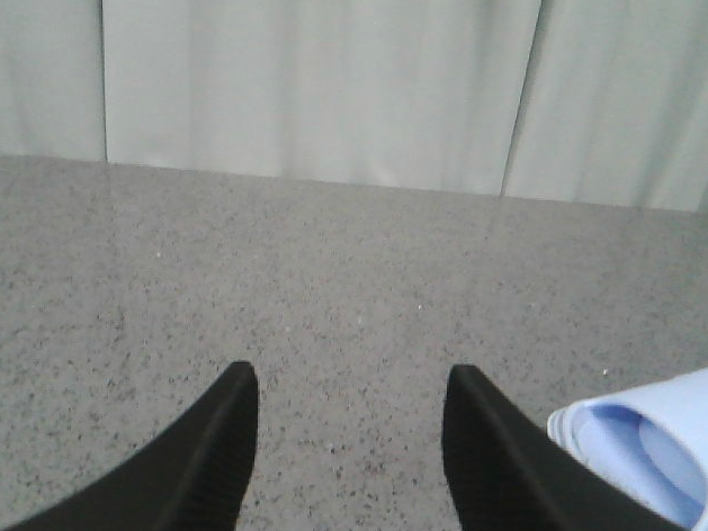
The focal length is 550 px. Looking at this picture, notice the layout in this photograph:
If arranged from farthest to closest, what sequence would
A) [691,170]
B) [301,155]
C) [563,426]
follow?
1. [691,170]
2. [301,155]
3. [563,426]

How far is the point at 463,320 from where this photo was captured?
0.402 m

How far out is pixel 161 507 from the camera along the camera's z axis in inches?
2.58

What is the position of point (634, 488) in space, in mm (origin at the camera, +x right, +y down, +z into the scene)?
(128, 102, 259)

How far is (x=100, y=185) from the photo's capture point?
522 mm

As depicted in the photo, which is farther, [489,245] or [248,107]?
[248,107]

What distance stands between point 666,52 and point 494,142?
0.208 m

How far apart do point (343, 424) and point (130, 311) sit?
0.161 meters

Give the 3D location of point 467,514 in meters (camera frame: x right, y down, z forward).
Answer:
(0.020, 0.044, 0.100)

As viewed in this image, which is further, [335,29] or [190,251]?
[335,29]

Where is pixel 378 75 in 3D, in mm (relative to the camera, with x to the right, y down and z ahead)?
(26, -196, 567)

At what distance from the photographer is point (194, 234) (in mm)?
462

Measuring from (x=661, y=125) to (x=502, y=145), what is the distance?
0.624 ft

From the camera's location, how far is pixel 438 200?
23.63 inches

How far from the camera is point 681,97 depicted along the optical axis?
0.620 m

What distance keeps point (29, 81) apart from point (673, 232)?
26.53 inches

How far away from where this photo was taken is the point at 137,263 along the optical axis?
0.411 meters

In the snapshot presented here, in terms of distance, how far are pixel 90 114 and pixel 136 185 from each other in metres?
0.090

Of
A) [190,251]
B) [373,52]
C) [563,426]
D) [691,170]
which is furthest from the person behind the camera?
[691,170]

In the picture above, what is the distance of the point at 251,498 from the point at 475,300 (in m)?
0.237

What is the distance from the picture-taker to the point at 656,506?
0.841 ft

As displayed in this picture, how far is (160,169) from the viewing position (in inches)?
22.72

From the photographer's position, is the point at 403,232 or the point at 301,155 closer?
the point at 403,232
